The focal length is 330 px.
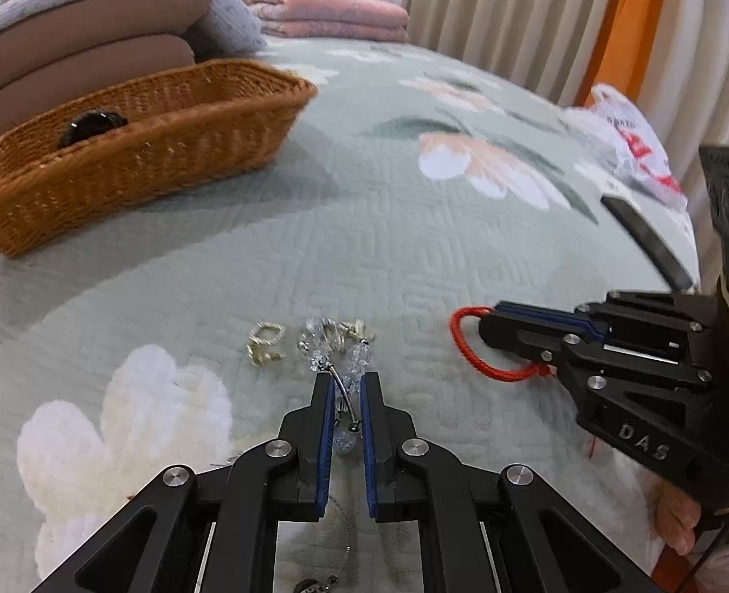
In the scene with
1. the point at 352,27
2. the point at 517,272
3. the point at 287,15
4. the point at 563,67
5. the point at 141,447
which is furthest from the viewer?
the point at 563,67

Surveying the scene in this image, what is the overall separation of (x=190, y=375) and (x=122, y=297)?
63 mm

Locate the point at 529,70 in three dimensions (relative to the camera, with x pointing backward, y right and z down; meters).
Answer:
(-1.278, 0.866, -1.154)

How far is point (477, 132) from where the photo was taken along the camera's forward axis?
381 mm

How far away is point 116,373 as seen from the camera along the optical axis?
0.114m

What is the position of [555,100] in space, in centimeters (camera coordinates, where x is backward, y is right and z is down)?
(-128.0, 98.0, -98.5)

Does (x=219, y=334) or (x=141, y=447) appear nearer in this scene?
(x=141, y=447)

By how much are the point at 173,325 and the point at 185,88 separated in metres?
0.273

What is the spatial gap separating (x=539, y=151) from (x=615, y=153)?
238 mm

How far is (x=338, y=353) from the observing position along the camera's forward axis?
14.1 cm

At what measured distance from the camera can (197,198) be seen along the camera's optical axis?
19.8 centimetres

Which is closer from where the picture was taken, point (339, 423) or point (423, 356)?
point (339, 423)

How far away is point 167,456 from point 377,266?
0.139 metres

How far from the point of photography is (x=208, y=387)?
0.122 metres

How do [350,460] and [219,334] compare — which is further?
[219,334]

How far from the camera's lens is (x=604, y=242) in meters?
0.263

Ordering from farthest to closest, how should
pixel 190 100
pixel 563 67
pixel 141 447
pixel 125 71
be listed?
pixel 563 67 > pixel 125 71 > pixel 190 100 > pixel 141 447

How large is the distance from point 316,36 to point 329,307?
4.234 ft

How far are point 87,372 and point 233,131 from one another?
0.536ft

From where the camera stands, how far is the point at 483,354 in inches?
6.09

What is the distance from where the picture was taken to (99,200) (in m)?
0.158

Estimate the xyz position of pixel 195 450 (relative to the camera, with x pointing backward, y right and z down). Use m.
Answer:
(-0.105, -0.063, 0.058)

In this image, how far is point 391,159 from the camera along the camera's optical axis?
0.274m
